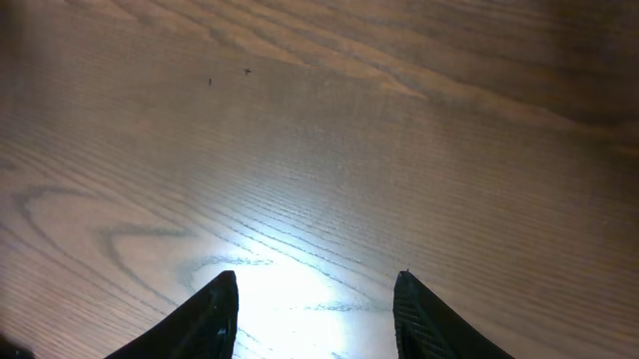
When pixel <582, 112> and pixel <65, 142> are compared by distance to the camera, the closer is pixel <582, 112>.
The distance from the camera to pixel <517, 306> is 10.3 inches.
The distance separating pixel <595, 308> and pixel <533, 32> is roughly 8.8 inches.
